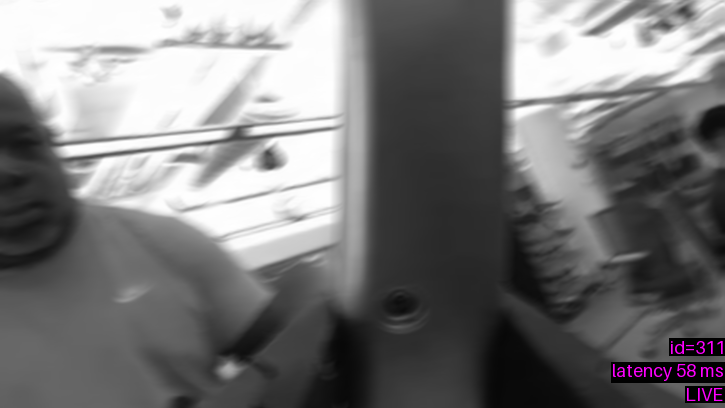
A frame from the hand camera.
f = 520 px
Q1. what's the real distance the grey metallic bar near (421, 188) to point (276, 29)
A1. approx. 3.17 m

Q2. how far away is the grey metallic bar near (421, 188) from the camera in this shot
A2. approx. 0.09 m

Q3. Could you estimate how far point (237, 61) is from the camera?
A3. approx. 3.18 m

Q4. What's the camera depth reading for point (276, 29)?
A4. approx. 3.05 m

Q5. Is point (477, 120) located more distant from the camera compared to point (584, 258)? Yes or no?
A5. no

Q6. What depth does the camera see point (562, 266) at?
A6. approx. 5.49 m

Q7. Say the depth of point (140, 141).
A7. approx. 3.00 m

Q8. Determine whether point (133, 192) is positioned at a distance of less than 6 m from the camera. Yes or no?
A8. yes

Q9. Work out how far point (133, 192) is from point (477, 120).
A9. approx. 4.89 m

